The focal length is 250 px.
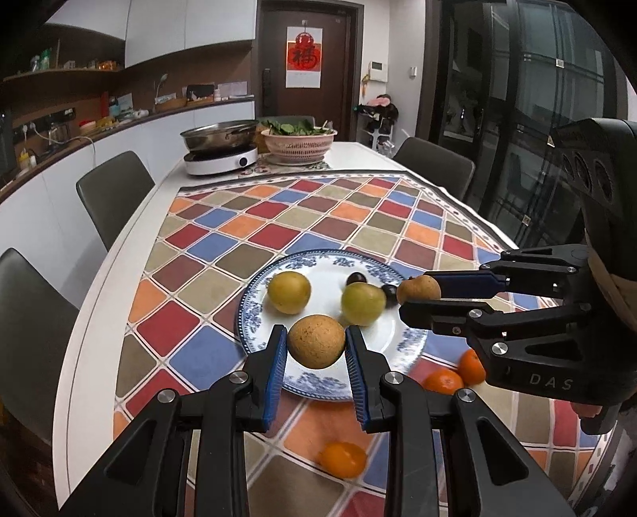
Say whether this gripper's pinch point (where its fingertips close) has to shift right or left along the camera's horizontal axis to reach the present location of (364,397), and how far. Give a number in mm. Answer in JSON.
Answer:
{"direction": "right", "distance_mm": 17}

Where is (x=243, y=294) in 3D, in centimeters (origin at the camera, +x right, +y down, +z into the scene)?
(-8.7, 2.9, 28.3)

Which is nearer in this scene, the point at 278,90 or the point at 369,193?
the point at 369,193

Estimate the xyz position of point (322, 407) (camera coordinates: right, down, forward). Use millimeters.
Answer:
(6, 125, 198)

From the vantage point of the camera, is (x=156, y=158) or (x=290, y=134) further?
(x=156, y=158)

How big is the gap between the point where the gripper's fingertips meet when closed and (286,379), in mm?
104

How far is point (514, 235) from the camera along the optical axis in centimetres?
110.1

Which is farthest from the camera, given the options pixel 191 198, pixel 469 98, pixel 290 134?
pixel 469 98

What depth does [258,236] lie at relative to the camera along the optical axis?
407 millimetres

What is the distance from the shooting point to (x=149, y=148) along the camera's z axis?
1378 mm

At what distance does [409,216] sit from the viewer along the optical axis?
488 millimetres

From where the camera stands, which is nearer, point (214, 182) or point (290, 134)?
point (214, 182)

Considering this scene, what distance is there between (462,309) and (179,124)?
1.99m

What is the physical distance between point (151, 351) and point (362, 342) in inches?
9.83

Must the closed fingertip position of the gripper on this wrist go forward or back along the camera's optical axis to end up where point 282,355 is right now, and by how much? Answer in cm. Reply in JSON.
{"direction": "back", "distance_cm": 2.9}

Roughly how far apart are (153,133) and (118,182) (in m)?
1.17

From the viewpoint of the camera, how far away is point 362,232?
424 millimetres

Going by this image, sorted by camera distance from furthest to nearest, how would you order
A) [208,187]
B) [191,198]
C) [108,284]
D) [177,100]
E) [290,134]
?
1. [177,100]
2. [290,134]
3. [208,187]
4. [191,198]
5. [108,284]

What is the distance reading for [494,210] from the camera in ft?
3.97

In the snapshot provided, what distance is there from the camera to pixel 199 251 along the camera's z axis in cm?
37.0

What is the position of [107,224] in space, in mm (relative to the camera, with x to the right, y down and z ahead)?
(-616, -135, 520)

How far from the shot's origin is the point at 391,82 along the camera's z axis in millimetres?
1695

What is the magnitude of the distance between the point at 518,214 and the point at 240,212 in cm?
146.4

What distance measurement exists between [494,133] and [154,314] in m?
1.80

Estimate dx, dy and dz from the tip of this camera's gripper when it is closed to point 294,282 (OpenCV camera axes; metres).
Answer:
(-0.022, -0.022, 0.130)

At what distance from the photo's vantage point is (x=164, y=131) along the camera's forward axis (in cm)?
135.2

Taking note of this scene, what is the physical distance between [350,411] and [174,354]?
19.4 cm
